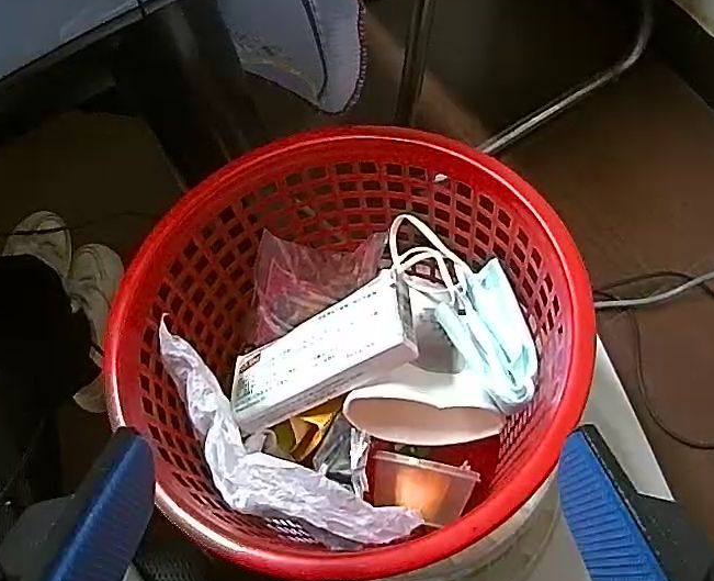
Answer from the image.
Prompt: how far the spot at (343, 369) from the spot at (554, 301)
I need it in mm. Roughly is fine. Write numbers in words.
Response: ninety-nine millimetres

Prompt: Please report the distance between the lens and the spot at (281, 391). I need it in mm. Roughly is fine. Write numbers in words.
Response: three hundred eighteen millimetres

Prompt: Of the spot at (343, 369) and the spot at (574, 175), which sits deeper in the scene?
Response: the spot at (574, 175)

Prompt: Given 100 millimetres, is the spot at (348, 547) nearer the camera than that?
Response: no

